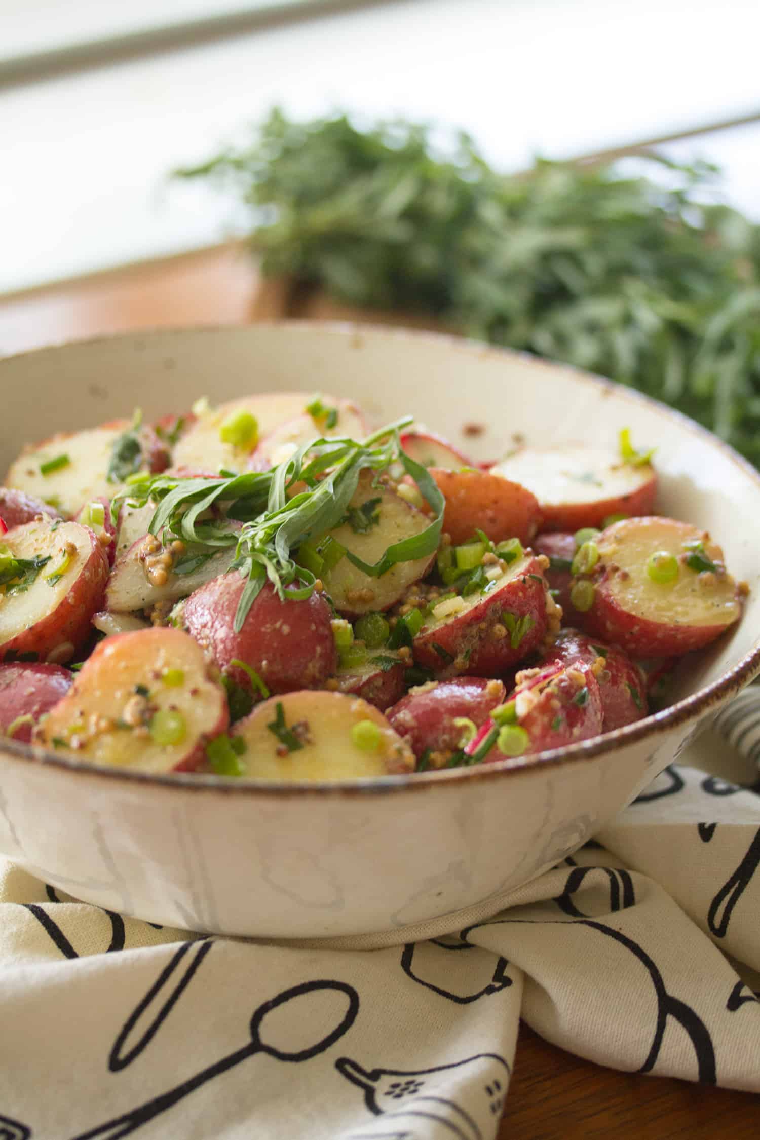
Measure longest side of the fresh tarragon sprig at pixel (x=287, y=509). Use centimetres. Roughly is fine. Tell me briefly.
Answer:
8cm.
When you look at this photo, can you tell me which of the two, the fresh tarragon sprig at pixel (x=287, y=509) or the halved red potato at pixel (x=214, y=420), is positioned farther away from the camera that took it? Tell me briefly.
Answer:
The halved red potato, by depth.
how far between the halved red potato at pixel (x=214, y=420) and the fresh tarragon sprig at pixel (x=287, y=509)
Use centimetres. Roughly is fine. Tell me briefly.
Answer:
Around 9cm, point to point.
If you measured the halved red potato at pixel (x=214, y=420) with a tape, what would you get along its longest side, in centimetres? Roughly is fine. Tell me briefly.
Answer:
5cm or so.
